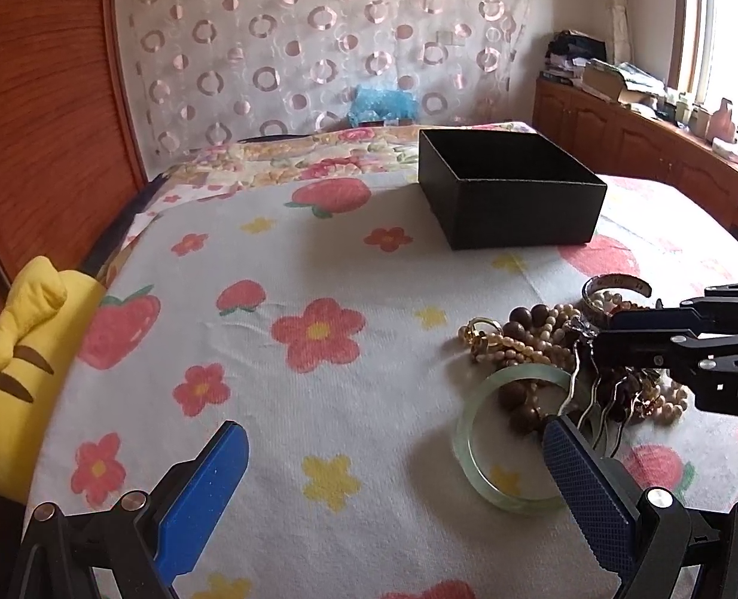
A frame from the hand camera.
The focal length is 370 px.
The spot at pixel (x=310, y=391): more than 10 cm from the lens or not? Yes or no? Yes.
What's the camera's distance to the spot at pixel (x=588, y=418)? (Unit: centimetres) 15.0 cm.
How far does the spot at pixel (x=453, y=239) lie from the point of view of this shot? (Unit: centimetres) 25.7 cm.
Where along the depth axis is the spot at pixel (x=226, y=598), counting from the camera? (Unit: centimetres) 10.2 cm.
Along the viewing direction, how far away is the spot at pixel (x=228, y=204)? (Unit: centimetres) 34.8 cm.
which one closer to camera, the spot at pixel (x=259, y=556) or the spot at pixel (x=204, y=81)? The spot at pixel (x=259, y=556).
How long would a straight line from the spot at pixel (x=453, y=239) to the spot at pixel (x=226, y=598) be? (Unit: centimetres) 25.3 cm.
